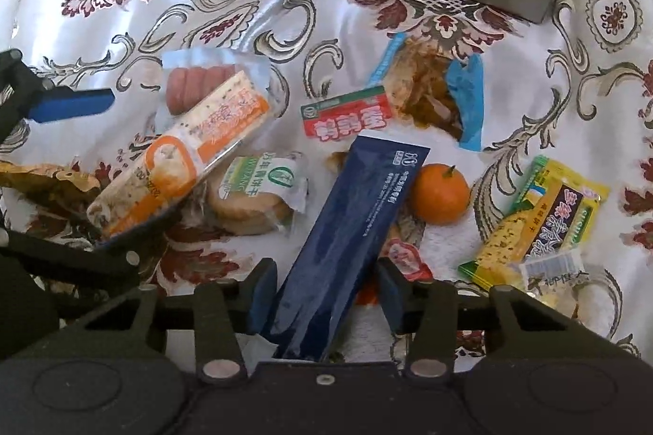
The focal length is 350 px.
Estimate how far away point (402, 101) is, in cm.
23.7
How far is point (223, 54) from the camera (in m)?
0.237
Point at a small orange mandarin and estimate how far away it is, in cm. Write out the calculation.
Pixel: (440, 193)
Edges: (431, 224), (449, 166)
Size in pixels = √((449 - 431)² + (224 - 166)²) = 61 px
Physical size ≈ 3.4 cm
Depth = focal length · physical size / size in pixels = 350 · 3.4 / 61 = 19.5 cm
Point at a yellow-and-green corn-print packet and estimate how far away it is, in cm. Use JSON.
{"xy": [544, 220], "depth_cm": 17.4}
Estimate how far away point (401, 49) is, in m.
0.244
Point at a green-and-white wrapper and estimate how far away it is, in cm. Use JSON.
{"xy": [258, 194], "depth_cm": 18.5}
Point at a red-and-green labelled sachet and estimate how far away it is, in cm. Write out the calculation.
Pixel: (346, 119)
Edges: (303, 128), (388, 103)
Size in pixels = √((388 - 303)² + (128 - 103)²) = 89 px
Physical size ≈ 6.1 cm
Depth = focal length · physical size / size in pixels = 350 · 6.1 / 89 = 24.0 cm
